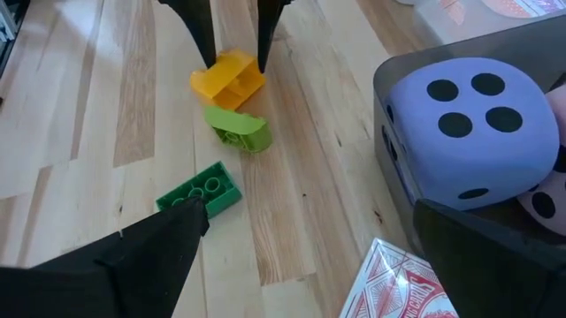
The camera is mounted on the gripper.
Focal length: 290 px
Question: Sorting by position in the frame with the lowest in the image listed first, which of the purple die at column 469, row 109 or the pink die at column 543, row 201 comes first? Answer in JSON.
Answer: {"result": "the pink die"}

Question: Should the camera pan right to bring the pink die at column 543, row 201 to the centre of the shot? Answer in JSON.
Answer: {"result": "yes"}

